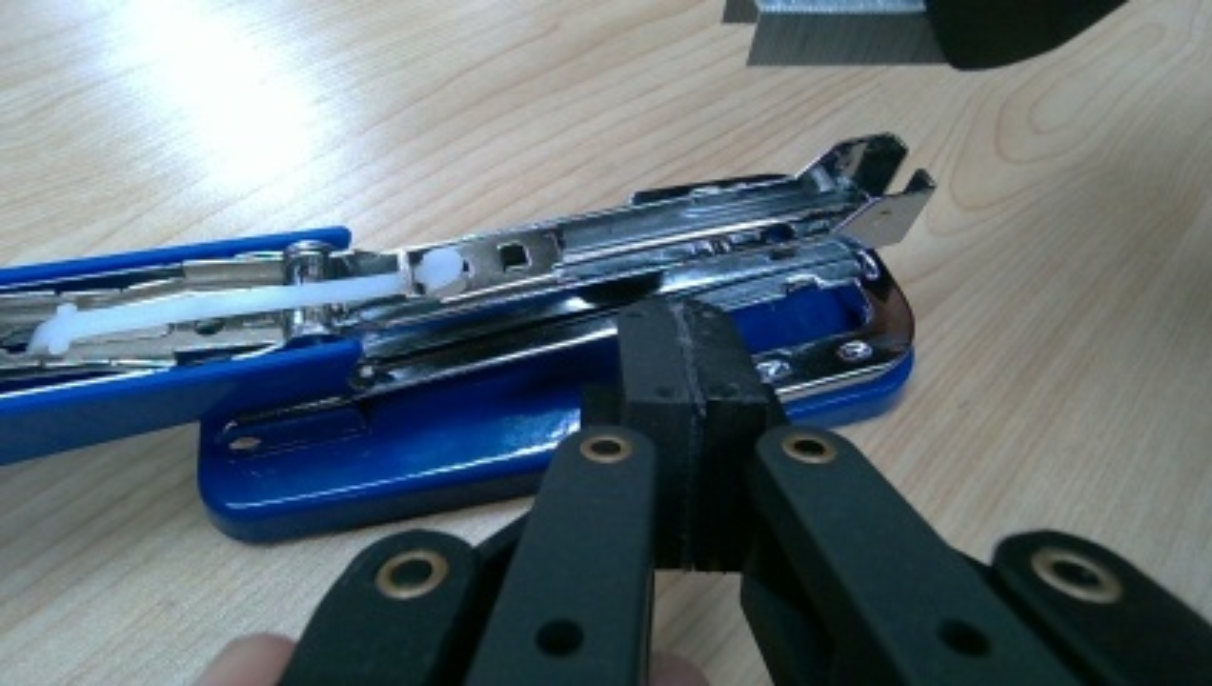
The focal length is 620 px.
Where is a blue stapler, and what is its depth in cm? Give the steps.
Pixel: (375, 373)
Edge pixels: (454, 241), (494, 498)
Size in pixels = √((494 − 454)² + (498 − 241)²) = 260 px
Real size ≈ 4.4 cm
Distance from the camera = focal length × real size / size in pixels = 620 × 4.4 / 260 = 10.5 cm
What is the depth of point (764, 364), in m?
0.112
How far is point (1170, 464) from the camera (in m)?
0.127
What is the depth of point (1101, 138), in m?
0.187
